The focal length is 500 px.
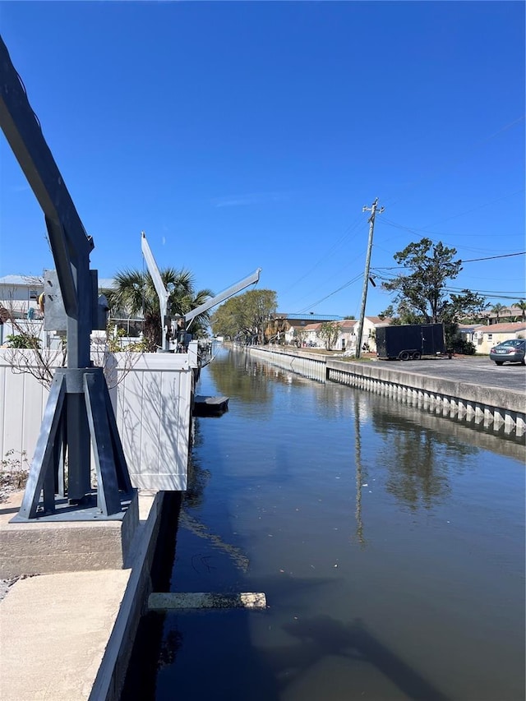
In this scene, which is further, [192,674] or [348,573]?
[348,573]

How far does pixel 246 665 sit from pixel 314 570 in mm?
1820

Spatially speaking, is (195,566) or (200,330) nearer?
(195,566)

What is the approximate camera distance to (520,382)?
19203mm

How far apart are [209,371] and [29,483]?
3799cm

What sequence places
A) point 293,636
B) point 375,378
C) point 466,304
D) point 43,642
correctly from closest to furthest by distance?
point 43,642, point 293,636, point 375,378, point 466,304

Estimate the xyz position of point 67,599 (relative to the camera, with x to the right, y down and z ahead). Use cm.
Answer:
(-119, 152, 304)

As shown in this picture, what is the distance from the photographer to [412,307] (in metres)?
47.4

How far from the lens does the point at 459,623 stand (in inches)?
188

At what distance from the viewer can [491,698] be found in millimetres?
3803

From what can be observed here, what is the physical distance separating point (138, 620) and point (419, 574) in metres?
3.29

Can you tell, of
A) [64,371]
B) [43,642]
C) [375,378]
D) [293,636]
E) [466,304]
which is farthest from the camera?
[466,304]

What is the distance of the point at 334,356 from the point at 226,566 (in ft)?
141

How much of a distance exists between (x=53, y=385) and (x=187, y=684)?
2.48m

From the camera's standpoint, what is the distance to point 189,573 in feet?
18.4

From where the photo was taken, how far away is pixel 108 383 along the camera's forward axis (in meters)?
5.62

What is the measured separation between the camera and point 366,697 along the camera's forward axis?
3.71 m

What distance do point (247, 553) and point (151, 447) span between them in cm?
185

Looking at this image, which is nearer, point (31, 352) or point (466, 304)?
point (31, 352)

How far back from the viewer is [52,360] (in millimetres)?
5594

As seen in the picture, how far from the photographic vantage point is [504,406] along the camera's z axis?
15.6 metres

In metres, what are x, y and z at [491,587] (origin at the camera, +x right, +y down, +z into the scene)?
(2.51, 2.61, 5.50)

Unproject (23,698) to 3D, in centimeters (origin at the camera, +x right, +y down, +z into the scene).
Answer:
(-107, 156, 223)
